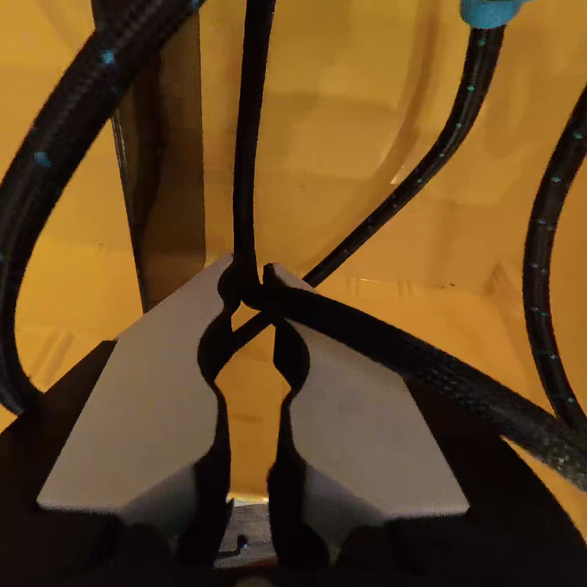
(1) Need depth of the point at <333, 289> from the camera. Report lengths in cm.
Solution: 19.6 cm
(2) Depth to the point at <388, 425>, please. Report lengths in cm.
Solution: 7.8 cm
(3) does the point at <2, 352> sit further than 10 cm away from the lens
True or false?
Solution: false
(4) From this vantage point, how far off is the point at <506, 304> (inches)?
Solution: 7.4 in
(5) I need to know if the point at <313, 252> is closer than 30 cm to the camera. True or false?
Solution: true
